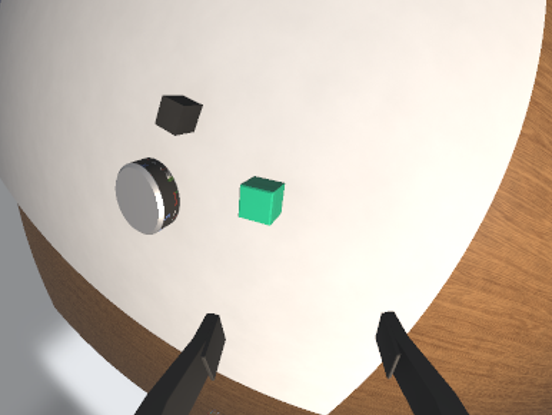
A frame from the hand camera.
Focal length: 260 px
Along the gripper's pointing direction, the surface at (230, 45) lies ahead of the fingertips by 13.0 cm.
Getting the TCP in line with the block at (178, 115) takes 10.7 cm left and 11.5 cm up.
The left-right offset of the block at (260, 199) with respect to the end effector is 3.1 cm left.
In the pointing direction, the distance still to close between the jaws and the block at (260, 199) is 9.4 cm.
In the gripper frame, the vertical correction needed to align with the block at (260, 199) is 4.4 cm up.
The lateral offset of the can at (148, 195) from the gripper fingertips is 15.6 cm left.
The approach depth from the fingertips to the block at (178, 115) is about 11.5 cm.
